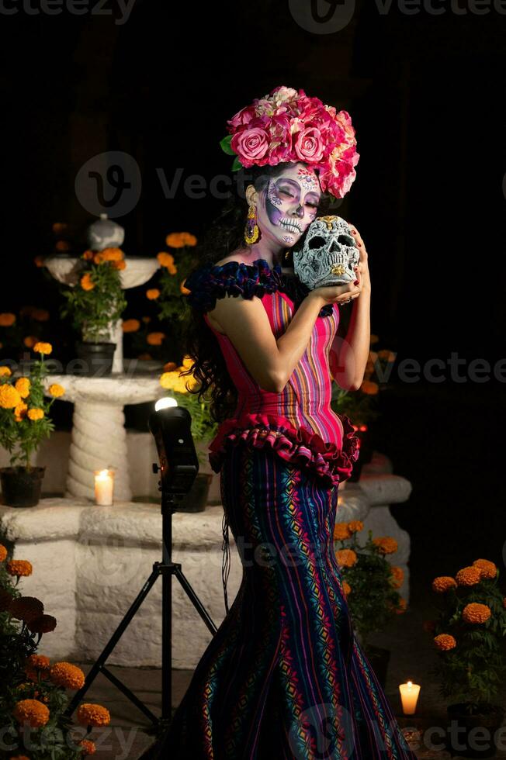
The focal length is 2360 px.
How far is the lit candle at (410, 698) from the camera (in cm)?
855.5
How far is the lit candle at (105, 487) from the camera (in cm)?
1012.5
